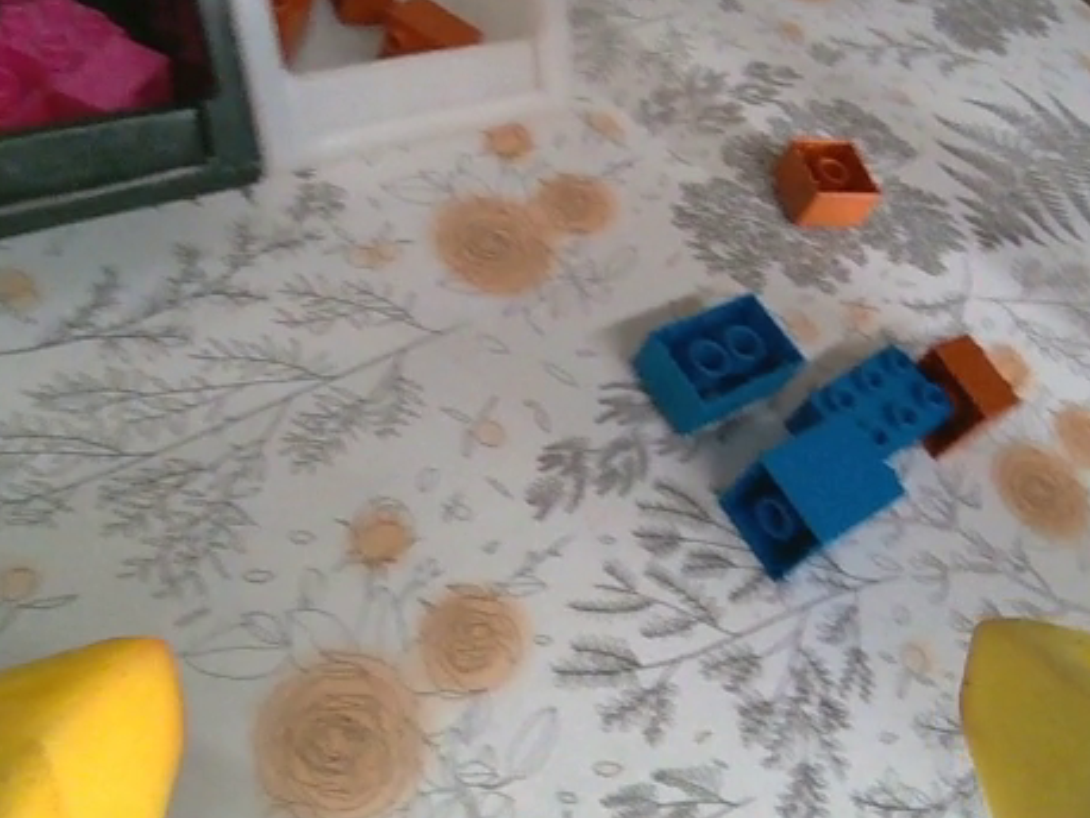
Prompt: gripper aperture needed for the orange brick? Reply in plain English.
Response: roughly 4.1 centimetres

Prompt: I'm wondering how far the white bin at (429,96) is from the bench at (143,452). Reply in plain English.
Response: I'd say 14.8 centimetres.

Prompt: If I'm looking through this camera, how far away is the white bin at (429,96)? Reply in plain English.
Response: Looks like 31.7 centimetres.

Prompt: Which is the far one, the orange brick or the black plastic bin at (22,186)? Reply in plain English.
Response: The orange brick, it's more distant.

